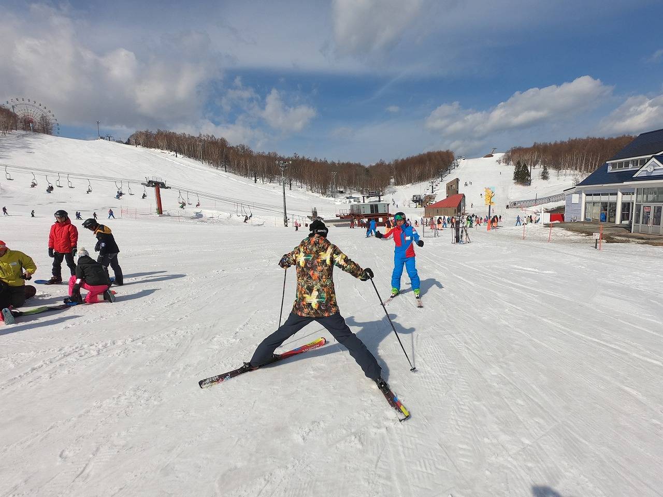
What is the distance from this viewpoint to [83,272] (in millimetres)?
5387

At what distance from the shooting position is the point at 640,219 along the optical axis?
18.2 meters

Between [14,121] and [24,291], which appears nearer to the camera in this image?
[24,291]

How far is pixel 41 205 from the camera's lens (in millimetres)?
29359

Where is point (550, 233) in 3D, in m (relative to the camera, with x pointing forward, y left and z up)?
(19.23, -13.99, 0.97)

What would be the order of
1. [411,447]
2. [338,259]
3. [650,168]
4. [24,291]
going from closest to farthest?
[411,447]
[338,259]
[24,291]
[650,168]

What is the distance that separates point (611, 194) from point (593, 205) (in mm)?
1888

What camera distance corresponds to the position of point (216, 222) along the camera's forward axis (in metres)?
28.6

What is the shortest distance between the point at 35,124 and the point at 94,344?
11082 centimetres

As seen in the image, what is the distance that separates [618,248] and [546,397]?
47.0 ft

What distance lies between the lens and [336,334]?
2.91m

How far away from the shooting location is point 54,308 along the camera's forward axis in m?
5.13

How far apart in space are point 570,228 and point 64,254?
2741 centimetres

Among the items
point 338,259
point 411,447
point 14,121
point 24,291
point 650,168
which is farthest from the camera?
point 14,121

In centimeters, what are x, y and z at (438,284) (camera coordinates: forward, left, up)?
(710, -252, -86)

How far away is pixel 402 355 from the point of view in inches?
143

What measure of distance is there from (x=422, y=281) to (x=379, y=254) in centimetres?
427

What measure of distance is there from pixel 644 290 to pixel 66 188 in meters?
50.7

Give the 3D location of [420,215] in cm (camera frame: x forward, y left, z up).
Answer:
(4759, -1410, 527)

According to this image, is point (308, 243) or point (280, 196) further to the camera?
point (280, 196)

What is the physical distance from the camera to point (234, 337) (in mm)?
4133

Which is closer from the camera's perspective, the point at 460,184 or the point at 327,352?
the point at 327,352

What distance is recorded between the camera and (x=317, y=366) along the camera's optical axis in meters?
3.40
